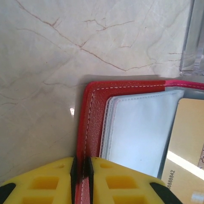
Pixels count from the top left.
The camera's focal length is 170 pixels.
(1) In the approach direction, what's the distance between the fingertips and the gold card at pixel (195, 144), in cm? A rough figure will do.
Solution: 2 cm
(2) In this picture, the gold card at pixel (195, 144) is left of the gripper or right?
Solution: right
